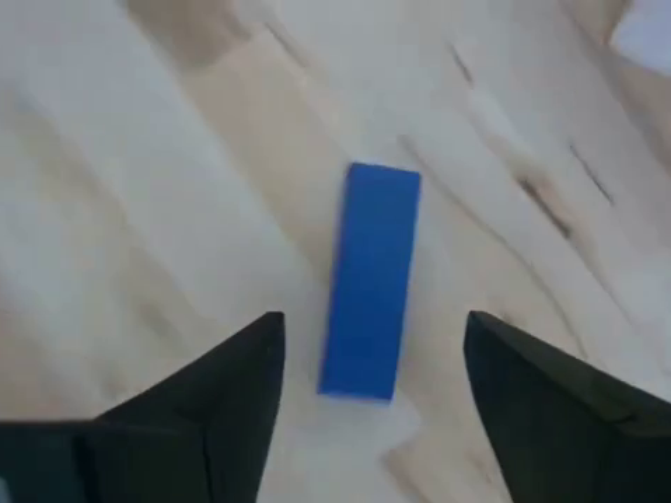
Q: The blue block at (374, 247) within 20 mm of the fingers' ends? Reply YES or NO.
A: NO
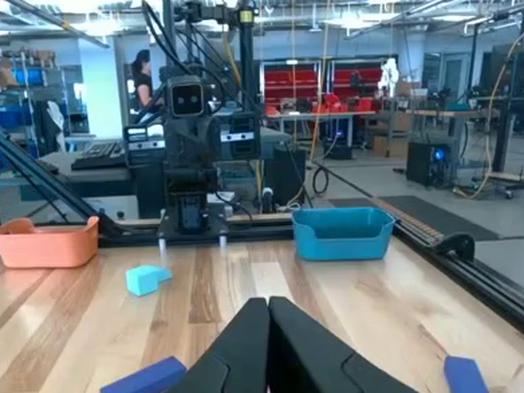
Q: The blue block at (467, 385) within 600 mm of the fingers' ends? Reply YES or NO.
A: YES
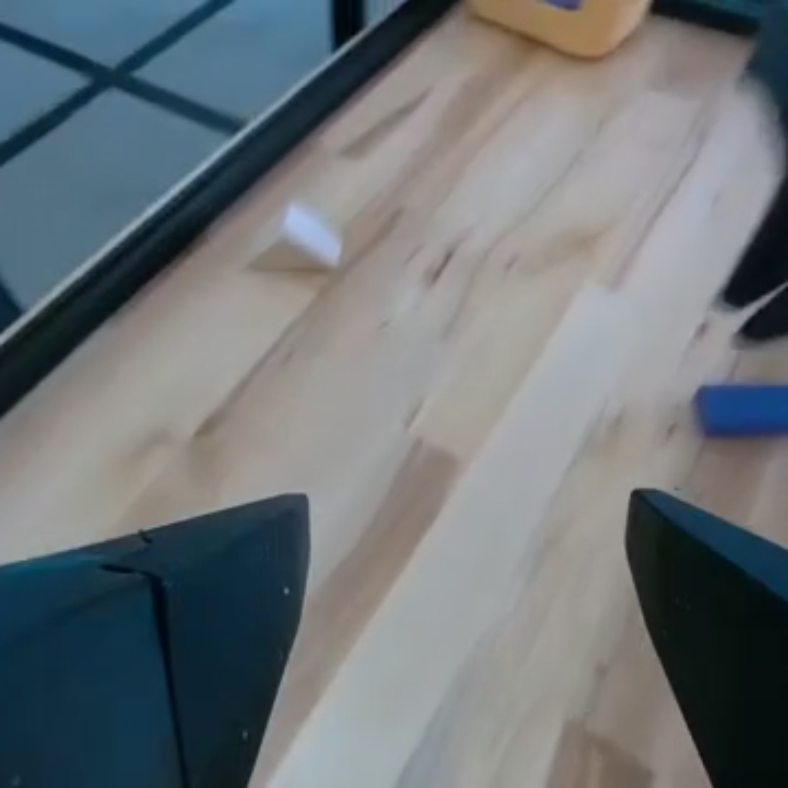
Q: The purple-blue block at (740, 412) within 220 mm of the fingers' ends? Reply YES or NO.
A: NO
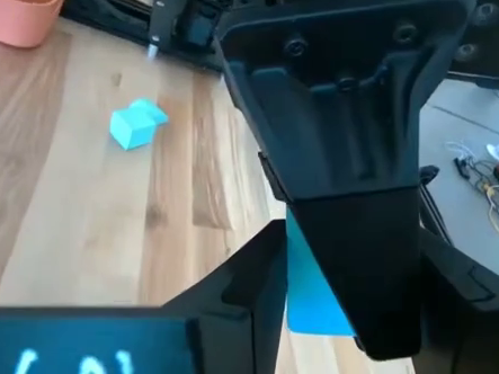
Q: The blue block at (314, 313) within 11 mm of the fingers' ends? Reply YES or NO.
A: NO
